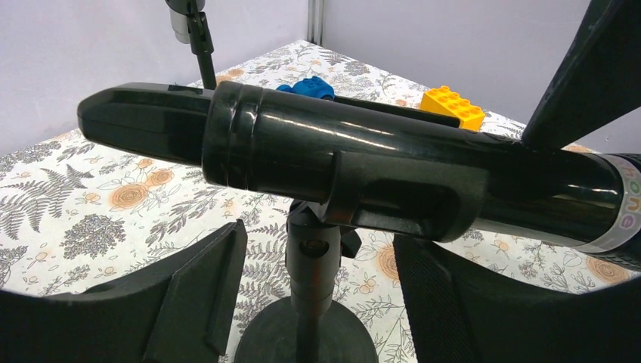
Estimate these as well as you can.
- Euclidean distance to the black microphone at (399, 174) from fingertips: 6.8 cm
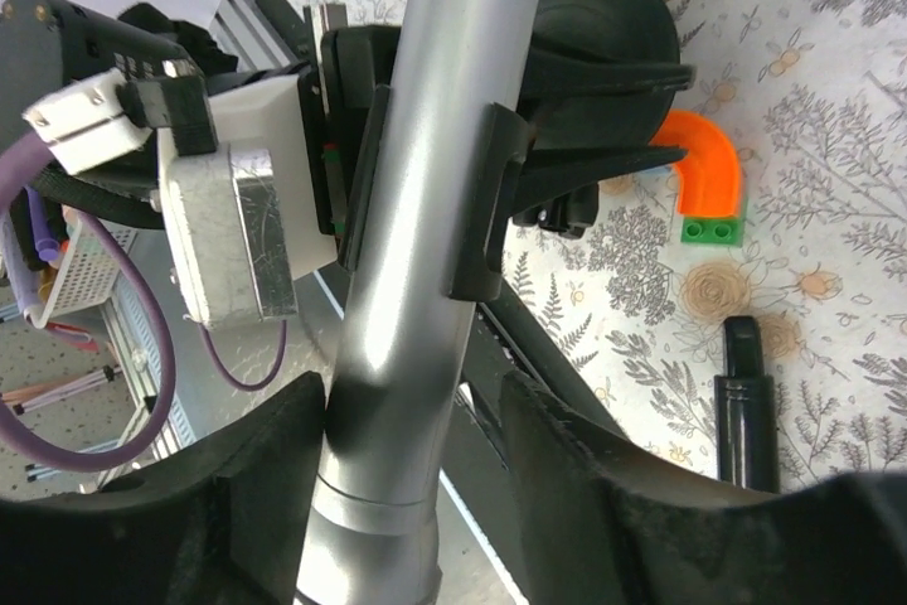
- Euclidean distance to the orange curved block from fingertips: 26.2 cm
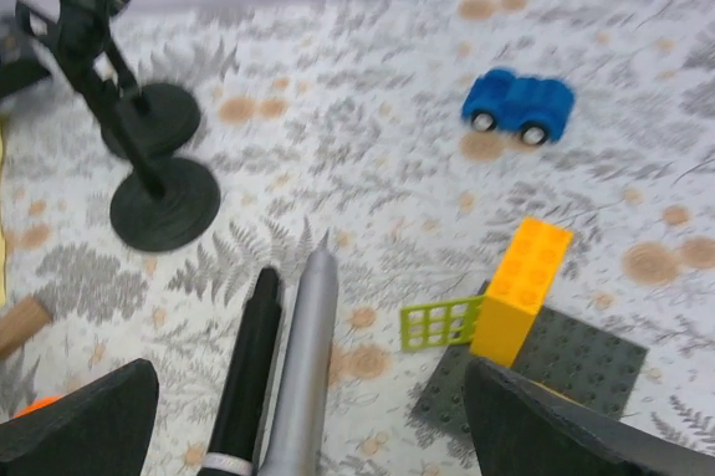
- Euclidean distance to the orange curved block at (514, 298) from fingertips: 21.0 cm
